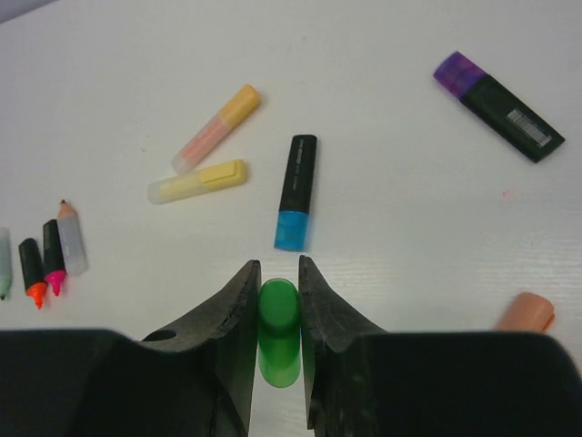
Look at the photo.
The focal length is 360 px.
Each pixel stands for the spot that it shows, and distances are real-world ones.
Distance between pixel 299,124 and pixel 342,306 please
A string stretched from pixel 299,124 to pixel 342,306 would measure 0.272 metres.

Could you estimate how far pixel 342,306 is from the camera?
From where the picture was taken, pixel 342,306 is about 0.094 metres away.

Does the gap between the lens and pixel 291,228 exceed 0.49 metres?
No

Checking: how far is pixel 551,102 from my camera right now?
The image puts pixel 551,102 at a depth of 0.258 metres.

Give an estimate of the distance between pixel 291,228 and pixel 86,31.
The real-world distance between pixel 291,228 and pixel 86,31 is approximately 0.475 metres.

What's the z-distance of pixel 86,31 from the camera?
From where the picture was taken, pixel 86,31 is about 0.527 metres away.

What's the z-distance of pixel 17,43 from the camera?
Pixel 17,43 lies at roughly 0.603 metres from the camera.

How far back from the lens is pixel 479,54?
The z-distance from the camera to pixel 479,54 is 0.286 metres.

